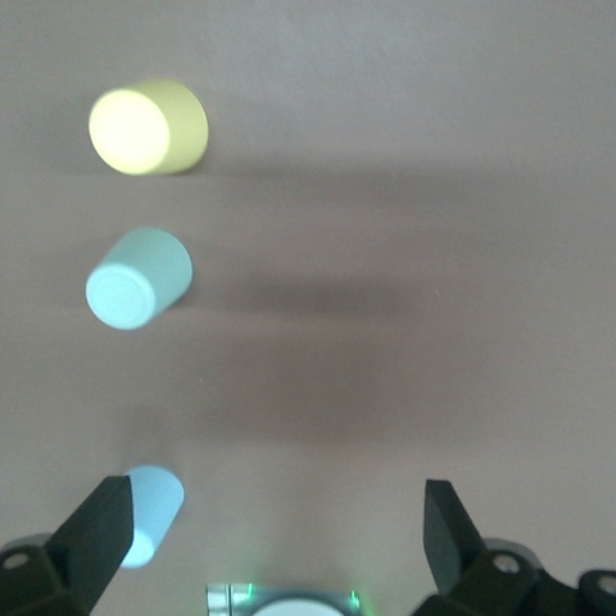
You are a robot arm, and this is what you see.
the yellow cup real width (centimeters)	6.5
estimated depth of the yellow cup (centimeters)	34.1
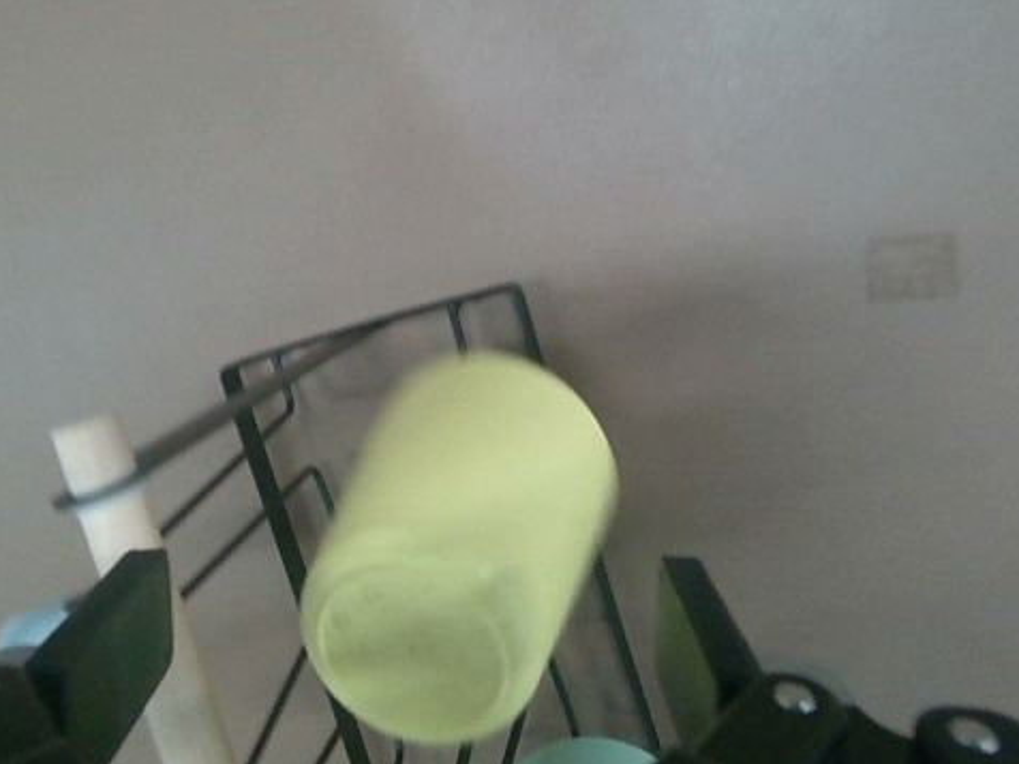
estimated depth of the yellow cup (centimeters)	18.5
